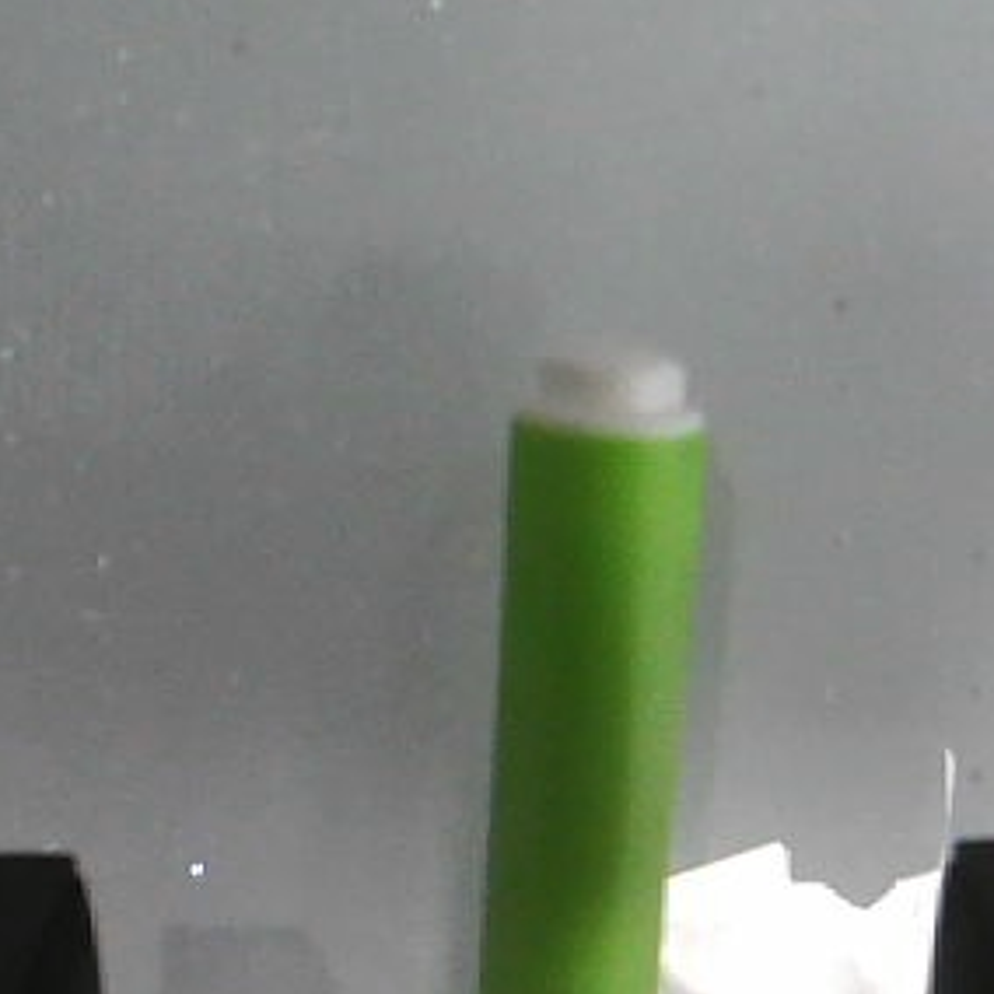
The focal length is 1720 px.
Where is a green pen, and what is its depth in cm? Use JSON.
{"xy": [610, 446], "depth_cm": 14.2}
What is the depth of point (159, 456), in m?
0.150
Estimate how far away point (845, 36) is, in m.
0.147
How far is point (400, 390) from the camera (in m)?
0.150
